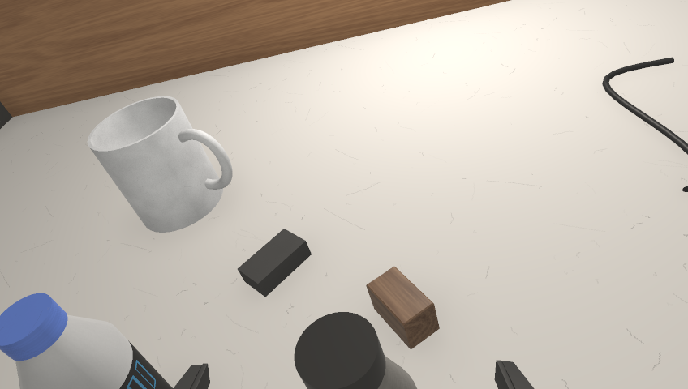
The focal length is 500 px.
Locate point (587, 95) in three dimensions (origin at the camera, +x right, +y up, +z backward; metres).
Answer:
(0.238, 0.097, -0.484)

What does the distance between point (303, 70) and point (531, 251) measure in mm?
440

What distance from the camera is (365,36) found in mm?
725

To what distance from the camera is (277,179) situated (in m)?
0.508

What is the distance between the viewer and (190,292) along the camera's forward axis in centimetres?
41.6

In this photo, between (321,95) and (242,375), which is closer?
(242,375)

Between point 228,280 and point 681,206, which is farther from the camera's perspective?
point 228,280

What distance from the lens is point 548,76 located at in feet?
1.725

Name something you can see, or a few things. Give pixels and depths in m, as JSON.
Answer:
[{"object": "bottle", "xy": [70, 350], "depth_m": 0.244}, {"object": "mug", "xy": [161, 163], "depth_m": 0.442}, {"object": "block", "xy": [403, 307], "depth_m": 0.316}]

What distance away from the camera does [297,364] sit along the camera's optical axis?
0.557 ft

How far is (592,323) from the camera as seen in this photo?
307 mm

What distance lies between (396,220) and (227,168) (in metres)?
0.165

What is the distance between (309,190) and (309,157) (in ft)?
0.184

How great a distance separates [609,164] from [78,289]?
478mm

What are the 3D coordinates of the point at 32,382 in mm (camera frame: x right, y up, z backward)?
(-151, -91, -240)

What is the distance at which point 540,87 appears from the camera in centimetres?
51.5

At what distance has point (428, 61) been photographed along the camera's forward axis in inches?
24.38

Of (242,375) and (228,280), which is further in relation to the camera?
(228,280)
